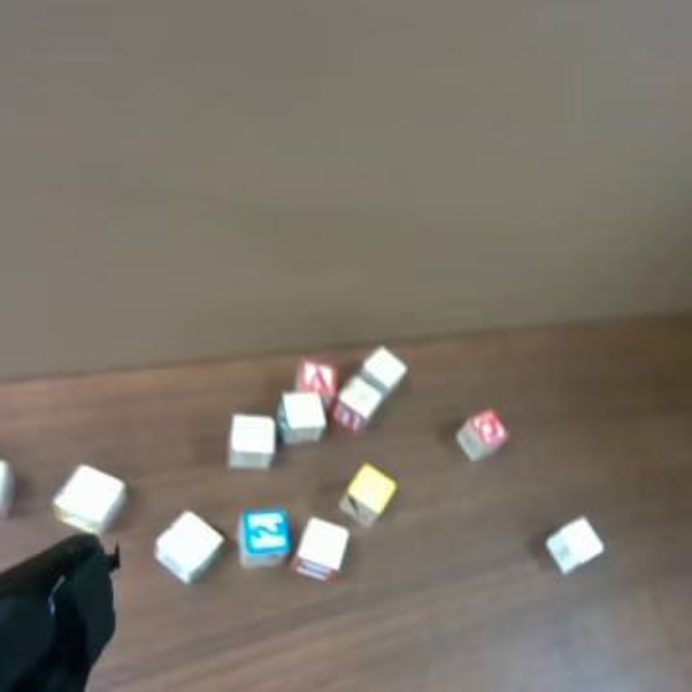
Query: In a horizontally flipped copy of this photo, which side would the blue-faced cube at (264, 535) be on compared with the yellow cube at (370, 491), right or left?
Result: Right
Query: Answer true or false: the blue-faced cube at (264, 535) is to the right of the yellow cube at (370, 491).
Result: False
